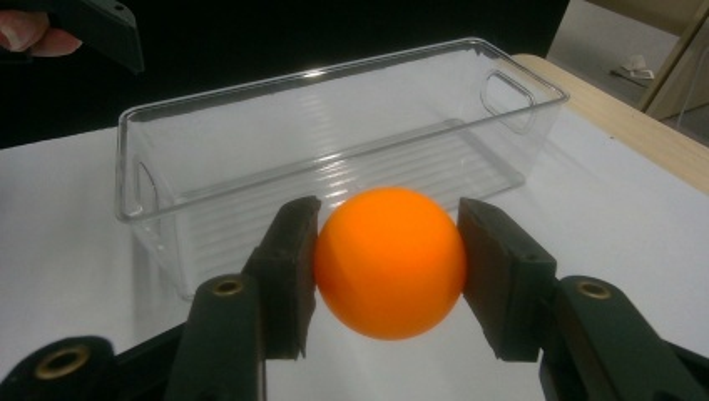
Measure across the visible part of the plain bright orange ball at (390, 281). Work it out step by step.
Physical size ~ 3.4 cm
Edge pixels: (390, 187), (390, 338)
Apparent size = 338 - 187 = 151 px
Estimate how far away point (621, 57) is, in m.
1.939
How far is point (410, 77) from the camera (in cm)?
28.6
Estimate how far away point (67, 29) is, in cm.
15.1
